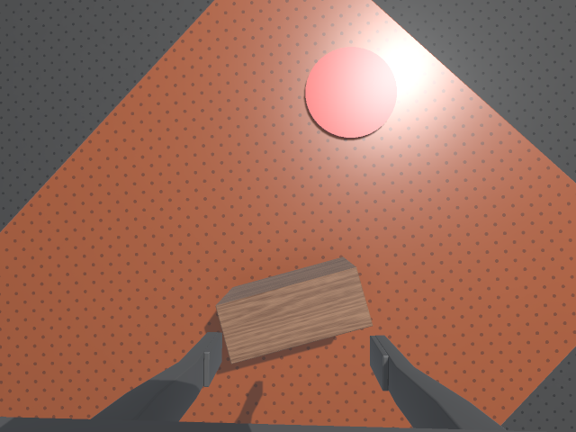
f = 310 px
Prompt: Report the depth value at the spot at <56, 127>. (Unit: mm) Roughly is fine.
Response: 1200 millimetres.

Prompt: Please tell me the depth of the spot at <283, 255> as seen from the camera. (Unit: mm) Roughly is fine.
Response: About 332 millimetres from the camera.

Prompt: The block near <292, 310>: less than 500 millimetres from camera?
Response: Yes.

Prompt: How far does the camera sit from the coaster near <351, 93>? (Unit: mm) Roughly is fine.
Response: The camera is 329 millimetres from the coaster near <351, 93>.

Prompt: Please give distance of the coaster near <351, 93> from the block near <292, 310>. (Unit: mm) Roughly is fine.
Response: Close to 228 millimetres.

